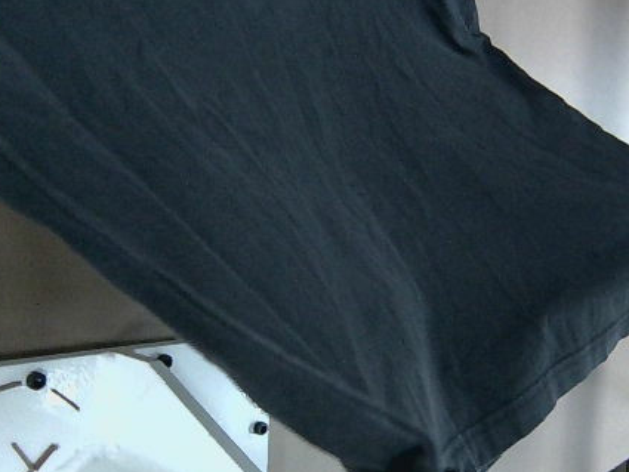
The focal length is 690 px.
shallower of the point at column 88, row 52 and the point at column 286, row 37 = The point at column 88, row 52
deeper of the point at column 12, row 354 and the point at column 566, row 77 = The point at column 566, row 77
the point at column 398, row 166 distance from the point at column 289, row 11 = 5 in
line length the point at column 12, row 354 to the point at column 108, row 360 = 2 in
